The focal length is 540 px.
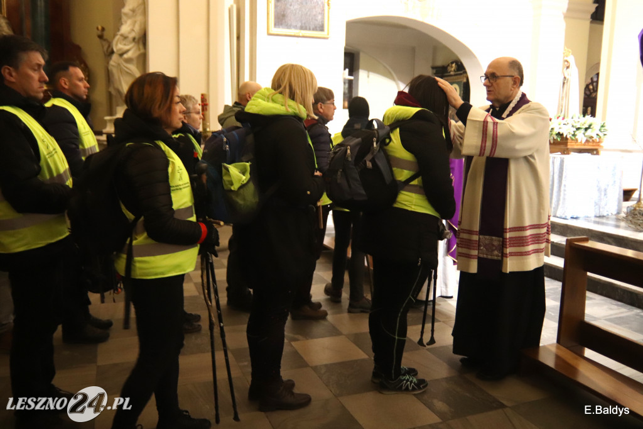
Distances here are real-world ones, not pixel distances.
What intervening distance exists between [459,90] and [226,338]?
36.7 ft

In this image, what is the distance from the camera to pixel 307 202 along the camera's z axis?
236 cm

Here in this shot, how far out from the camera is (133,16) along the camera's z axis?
25.1 feet

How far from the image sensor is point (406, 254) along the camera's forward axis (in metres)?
2.55

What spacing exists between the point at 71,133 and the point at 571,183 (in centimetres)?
583

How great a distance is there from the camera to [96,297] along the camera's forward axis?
14.7ft

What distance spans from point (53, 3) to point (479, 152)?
29.4 feet

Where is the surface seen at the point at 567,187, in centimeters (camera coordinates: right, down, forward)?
(305, -33, 669)

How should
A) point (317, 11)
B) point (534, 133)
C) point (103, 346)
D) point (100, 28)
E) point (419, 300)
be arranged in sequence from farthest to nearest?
point (100, 28) > point (317, 11) > point (419, 300) > point (103, 346) > point (534, 133)

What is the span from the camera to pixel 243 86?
13.2 feet

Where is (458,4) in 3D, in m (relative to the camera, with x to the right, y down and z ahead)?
(2.32, -3.57, 9.18)

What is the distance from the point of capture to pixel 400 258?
8.38 feet

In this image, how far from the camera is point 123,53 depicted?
7730mm

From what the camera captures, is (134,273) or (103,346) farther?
(103,346)

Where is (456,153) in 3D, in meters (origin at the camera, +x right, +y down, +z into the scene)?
(0.84, -0.38, 3.35)

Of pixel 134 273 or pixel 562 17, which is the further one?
pixel 562 17

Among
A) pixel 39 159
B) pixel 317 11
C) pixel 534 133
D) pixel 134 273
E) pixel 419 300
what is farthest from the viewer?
pixel 317 11

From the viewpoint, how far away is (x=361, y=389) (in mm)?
2871

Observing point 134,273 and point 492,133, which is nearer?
point 134,273

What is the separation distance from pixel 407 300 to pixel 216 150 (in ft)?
3.83

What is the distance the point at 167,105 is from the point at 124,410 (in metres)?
1.12

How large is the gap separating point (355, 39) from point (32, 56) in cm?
1230

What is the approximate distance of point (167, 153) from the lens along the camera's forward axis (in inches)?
80.5
